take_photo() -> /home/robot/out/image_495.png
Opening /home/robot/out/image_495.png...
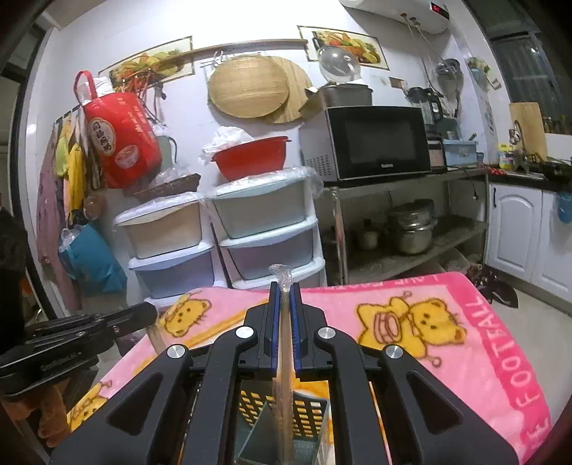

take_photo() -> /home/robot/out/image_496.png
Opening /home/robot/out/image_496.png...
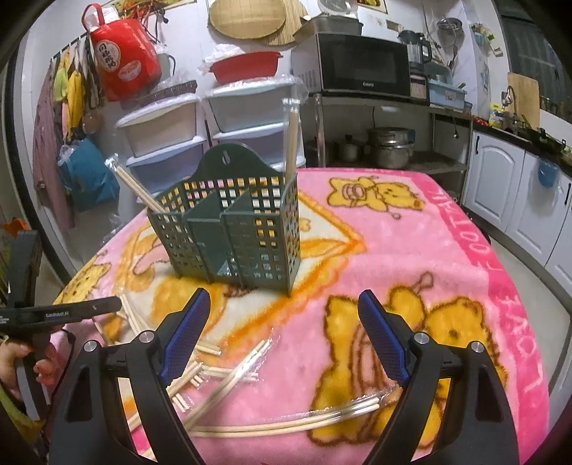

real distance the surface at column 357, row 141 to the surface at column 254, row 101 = 65.9 cm
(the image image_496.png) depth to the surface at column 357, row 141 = 107.7 cm
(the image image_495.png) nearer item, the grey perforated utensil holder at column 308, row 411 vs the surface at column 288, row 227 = the grey perforated utensil holder at column 308, row 411
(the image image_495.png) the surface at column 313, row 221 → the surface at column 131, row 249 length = 68.4 cm
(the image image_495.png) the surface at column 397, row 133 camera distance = 65.1 cm
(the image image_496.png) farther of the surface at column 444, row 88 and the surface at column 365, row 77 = the surface at column 444, row 88
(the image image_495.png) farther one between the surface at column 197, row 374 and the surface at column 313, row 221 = the surface at column 313, row 221
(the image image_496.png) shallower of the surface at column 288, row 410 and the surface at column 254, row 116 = the surface at column 288, row 410
